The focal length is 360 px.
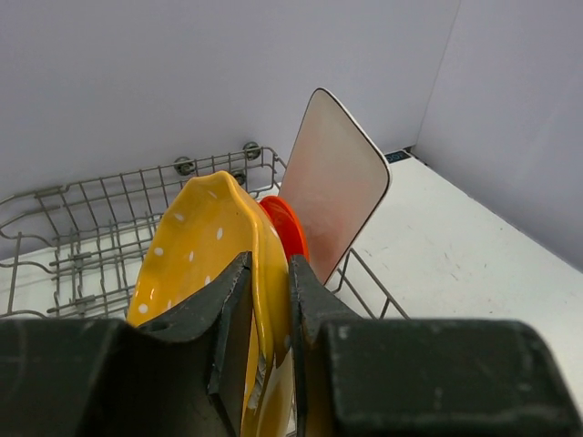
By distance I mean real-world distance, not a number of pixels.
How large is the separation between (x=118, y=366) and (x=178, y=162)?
1.914 feet

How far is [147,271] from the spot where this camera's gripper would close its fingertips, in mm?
123

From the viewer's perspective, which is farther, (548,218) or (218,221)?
(548,218)

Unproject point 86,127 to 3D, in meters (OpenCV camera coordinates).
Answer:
(-0.273, -0.131, 0.490)

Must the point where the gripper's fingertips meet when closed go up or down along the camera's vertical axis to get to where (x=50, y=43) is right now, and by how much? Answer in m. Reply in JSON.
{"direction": "up", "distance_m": 0.225}

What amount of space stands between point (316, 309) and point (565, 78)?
26.20 inches

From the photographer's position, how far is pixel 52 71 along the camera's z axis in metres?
0.430

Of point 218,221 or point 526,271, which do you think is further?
point 526,271

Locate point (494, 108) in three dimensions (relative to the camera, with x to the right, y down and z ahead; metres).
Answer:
(0.385, -0.208, 0.650)

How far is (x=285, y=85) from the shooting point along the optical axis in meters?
0.594

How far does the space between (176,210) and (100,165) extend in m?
0.370

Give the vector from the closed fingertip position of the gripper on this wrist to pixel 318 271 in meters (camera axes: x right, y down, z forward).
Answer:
(0.050, 0.049, 0.321)

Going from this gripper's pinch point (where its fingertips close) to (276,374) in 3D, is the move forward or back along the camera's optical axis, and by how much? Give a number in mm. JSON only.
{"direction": "back", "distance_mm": 31}

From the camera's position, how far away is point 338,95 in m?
0.656

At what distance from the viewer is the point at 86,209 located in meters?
0.558

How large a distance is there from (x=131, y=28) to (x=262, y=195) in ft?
1.093

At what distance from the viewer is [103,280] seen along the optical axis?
1.637 ft

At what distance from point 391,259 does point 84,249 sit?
478mm

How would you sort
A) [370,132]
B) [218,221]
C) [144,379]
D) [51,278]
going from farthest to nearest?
[370,132] > [51,278] > [218,221] > [144,379]

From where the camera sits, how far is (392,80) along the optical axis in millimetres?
690

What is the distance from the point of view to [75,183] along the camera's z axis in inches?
20.61

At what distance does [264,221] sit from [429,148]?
0.754 meters

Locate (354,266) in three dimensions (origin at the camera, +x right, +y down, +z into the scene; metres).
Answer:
(0.108, 0.068, 0.550)

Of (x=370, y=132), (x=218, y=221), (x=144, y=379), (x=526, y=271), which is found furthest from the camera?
(x=370, y=132)

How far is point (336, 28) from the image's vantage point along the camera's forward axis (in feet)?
1.878

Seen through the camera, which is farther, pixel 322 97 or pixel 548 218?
pixel 548 218

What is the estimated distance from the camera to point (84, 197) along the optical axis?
1.785 feet
